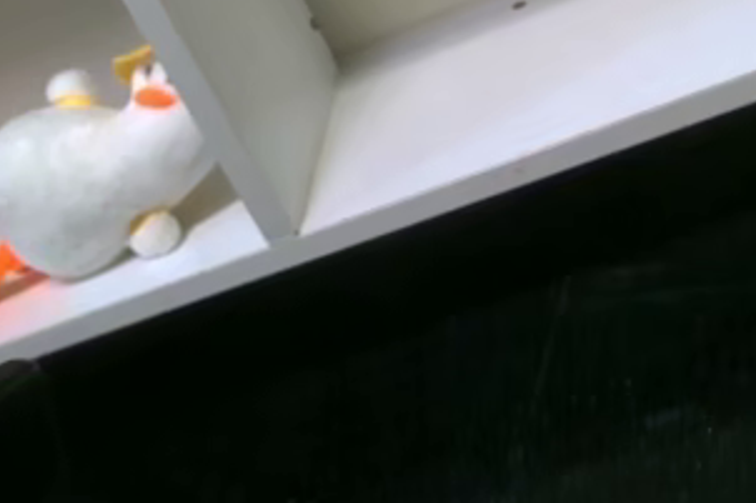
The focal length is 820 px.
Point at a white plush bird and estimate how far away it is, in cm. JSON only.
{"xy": [91, 166], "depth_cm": 33.9}
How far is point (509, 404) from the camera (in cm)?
32.9
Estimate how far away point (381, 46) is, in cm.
48.6
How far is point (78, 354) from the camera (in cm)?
48.9
